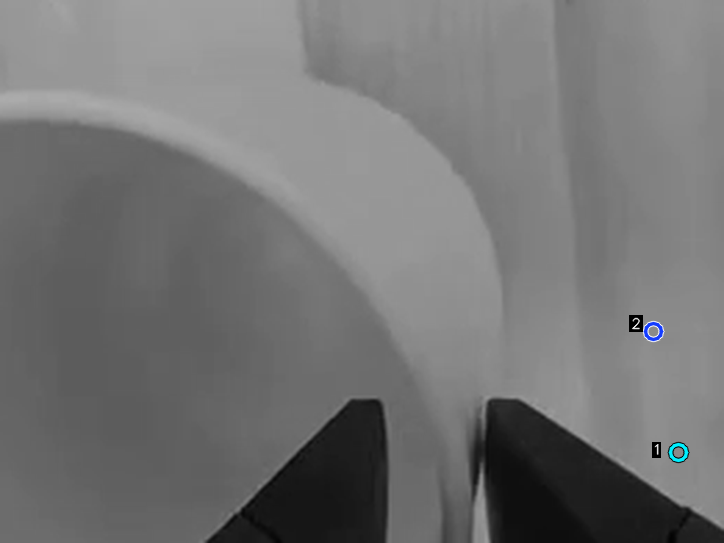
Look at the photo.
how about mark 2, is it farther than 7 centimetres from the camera Yes.
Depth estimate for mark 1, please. 16.5 centimetres.
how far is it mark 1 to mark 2 2.4 centimetres.
